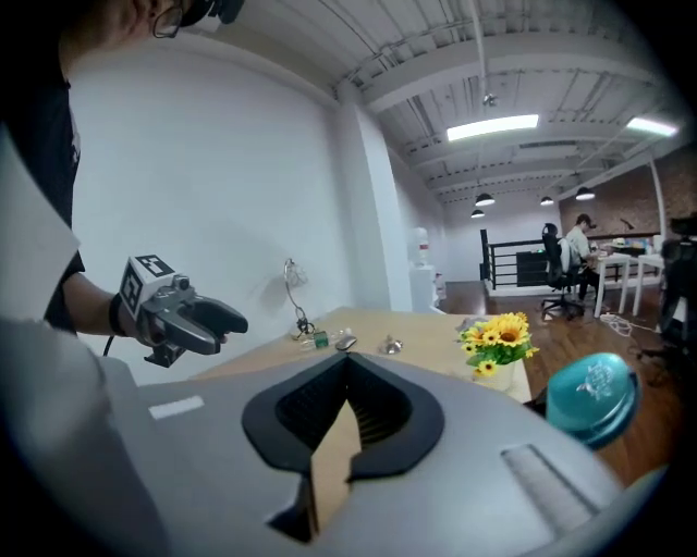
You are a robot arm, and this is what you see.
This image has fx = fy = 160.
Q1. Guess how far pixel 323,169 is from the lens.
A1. 114.6 cm

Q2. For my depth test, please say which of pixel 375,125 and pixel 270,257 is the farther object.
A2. pixel 375,125

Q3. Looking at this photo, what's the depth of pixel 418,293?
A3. 179.9 cm

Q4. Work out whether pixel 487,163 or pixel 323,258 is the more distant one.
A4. pixel 487,163

